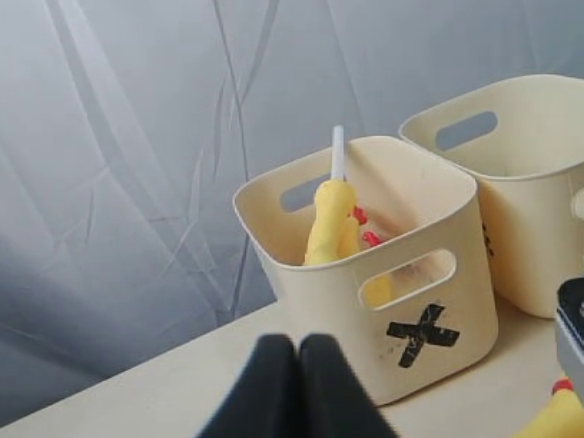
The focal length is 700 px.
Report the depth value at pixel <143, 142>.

about 32.6 inches

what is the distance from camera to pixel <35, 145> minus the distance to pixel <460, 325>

about 9.6 inches

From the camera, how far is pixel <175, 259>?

about 35.4 inches

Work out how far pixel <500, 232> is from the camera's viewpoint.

about 23.1 inches

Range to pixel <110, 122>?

about 31.9 inches

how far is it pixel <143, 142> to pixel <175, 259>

about 6.3 inches

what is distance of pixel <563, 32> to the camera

about 36.8 inches

